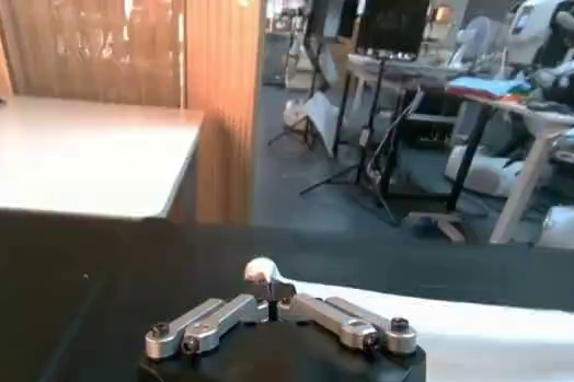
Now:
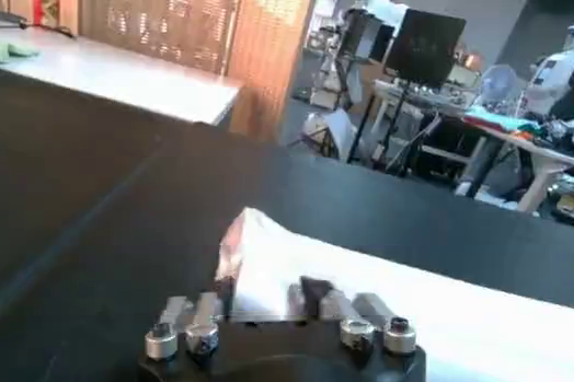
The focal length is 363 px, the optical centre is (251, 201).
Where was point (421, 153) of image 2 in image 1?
[407, 123]
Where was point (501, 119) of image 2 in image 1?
[487, 85]
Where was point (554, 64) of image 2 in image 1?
[531, 9]
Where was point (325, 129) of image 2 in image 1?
[306, 117]
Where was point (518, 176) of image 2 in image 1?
[510, 128]
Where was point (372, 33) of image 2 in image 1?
[337, 9]
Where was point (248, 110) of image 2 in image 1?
[216, 141]
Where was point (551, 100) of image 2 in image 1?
[533, 47]
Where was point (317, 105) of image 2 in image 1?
[293, 89]
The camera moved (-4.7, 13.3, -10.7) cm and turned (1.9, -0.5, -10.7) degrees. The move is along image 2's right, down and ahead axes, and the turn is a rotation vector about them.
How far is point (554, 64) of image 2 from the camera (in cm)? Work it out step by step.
In image 1: (531, 9)
Lens distortion: small
With the camera's turn undone = (531, 9) rotated by (-1.9, 0.5, 10.7) degrees = (562, 78)
Parallax in y = 78 - 64 = 14 px
Pixels from centre = 78 - 201 = -123 px
Depth = (focal length * move down - pixels from centre * move ahead) / parallax = (363 * 13.3 - (-123) * (-10.7)) / 14 = (4827.9 - 1316.1) / 14 = 3511.8 / 14 = 250.8 cm
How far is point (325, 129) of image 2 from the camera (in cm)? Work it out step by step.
In image 1: (306, 117)
Lens distortion: small
With the camera's turn undone = (306, 117) rotated by (-1.9, 0.5, 10.7) degrees = (322, 141)
Parallax in y = 141 - 129 = 12 px
Pixels from centre = 141 - 201 = -60 px
Depth = (focal length * move down - pixels from centre * move ahead) / parallax = (363 * 13.3 - (-60) * (-10.7)) / 12 = (4827.9 - 642) / 12 = 4185.9 / 12 = 348.8 cm
